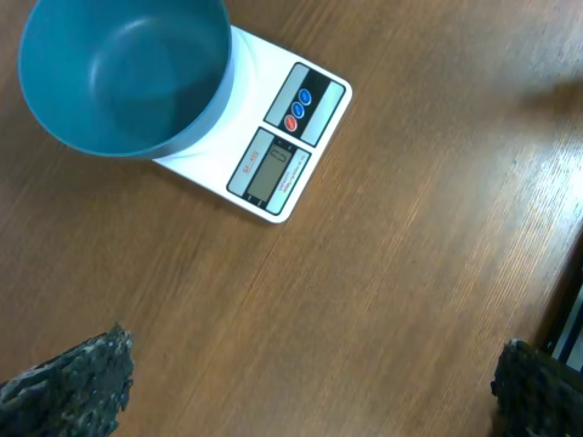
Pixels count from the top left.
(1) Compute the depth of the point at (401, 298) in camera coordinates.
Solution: 35.7 cm
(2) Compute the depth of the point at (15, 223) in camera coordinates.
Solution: 41.2 cm
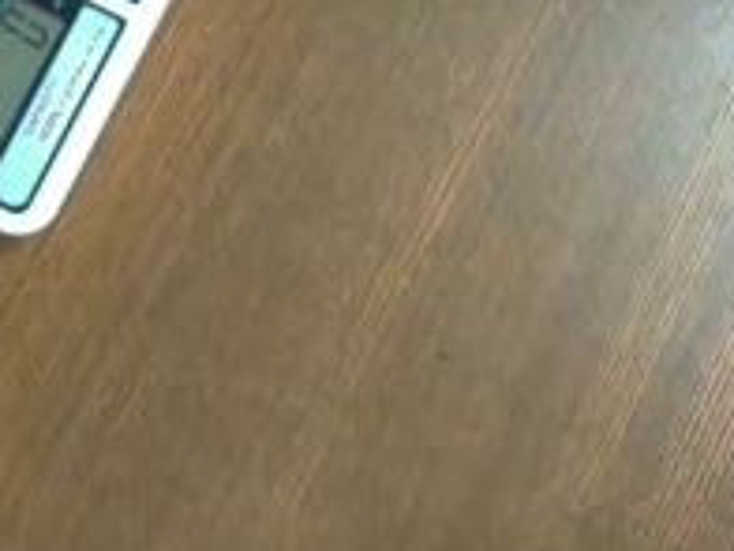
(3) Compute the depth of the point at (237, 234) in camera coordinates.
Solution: 37.4 cm
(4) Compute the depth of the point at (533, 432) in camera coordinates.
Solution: 38.1 cm
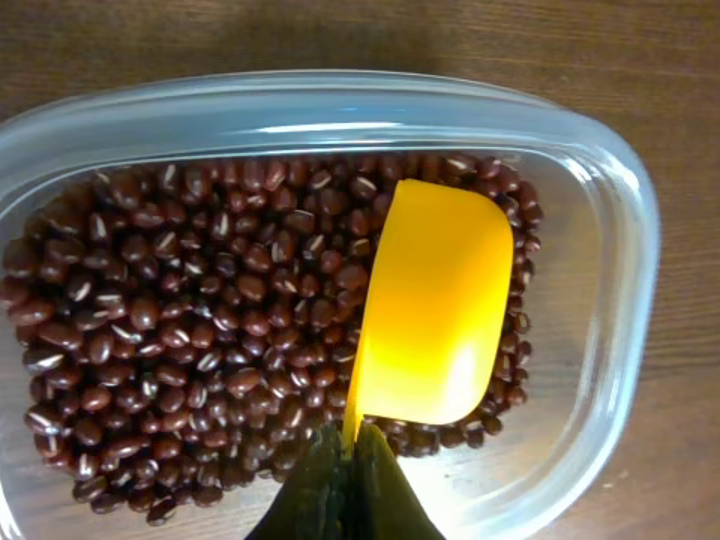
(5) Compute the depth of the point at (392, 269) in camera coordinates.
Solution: 10.4 cm
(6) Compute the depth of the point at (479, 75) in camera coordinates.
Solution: 17.4 cm
